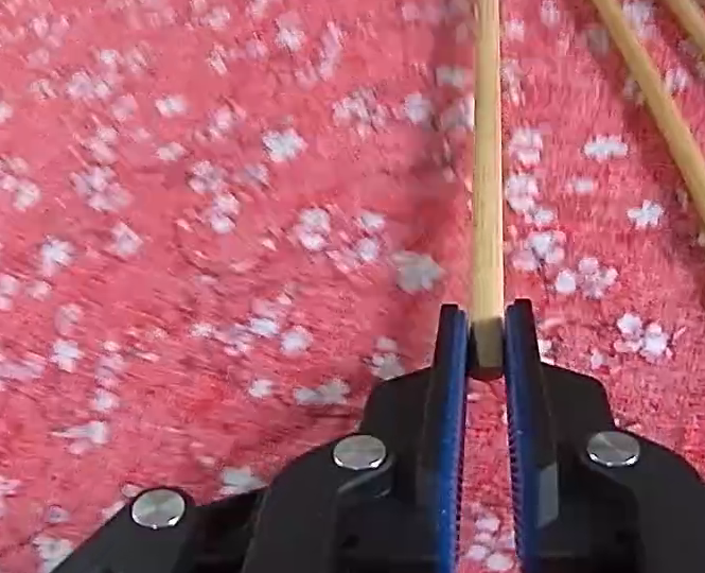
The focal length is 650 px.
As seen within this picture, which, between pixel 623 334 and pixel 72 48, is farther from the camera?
pixel 72 48

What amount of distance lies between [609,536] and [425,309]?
3.31 inches

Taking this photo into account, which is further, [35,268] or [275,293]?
[35,268]

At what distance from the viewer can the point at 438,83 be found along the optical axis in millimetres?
183

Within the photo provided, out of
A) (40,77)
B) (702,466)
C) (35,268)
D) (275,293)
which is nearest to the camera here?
(702,466)

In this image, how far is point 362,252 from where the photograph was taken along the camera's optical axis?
0.520 feet

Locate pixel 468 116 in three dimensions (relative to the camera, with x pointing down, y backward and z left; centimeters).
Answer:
(-4.7, -17.3, -3.1)

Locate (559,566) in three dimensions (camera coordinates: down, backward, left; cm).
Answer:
(3.2, -6.6, -2.1)

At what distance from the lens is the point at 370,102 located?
0.185 metres

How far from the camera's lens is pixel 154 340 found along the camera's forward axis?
160 mm

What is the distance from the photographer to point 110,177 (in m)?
0.196

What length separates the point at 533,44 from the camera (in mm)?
183

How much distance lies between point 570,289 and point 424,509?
0.080 meters

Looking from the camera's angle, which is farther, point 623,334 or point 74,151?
point 74,151

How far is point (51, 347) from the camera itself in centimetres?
16.7

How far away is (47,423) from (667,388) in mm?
146

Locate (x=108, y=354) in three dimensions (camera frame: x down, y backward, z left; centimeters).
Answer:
(1.9, -16.1, 6.3)

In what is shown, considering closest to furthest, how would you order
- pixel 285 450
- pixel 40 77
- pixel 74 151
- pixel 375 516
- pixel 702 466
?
pixel 375 516 → pixel 702 466 → pixel 285 450 → pixel 74 151 → pixel 40 77

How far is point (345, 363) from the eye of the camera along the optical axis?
14.4 centimetres

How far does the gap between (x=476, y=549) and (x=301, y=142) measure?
4.66 inches

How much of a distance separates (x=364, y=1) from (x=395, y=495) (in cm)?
18.5

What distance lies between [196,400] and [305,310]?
0.034 metres

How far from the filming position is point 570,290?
0.139 metres
